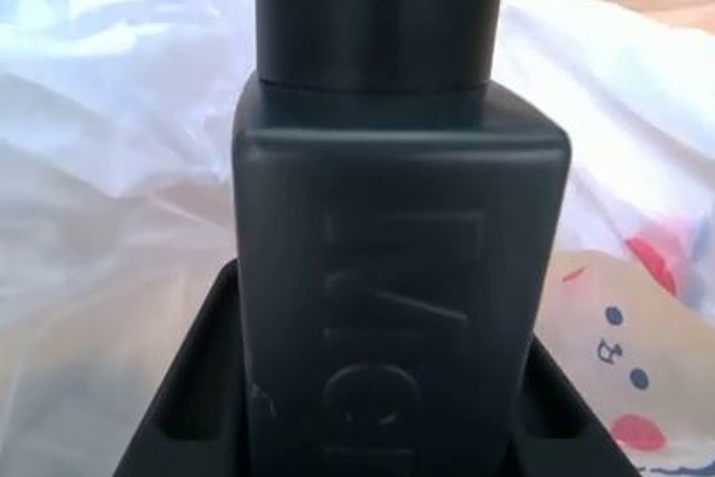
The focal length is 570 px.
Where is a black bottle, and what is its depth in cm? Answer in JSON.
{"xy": [403, 163], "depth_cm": 5.5}
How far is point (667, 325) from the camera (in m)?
0.188
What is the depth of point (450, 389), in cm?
6.9
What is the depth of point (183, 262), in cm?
15.7
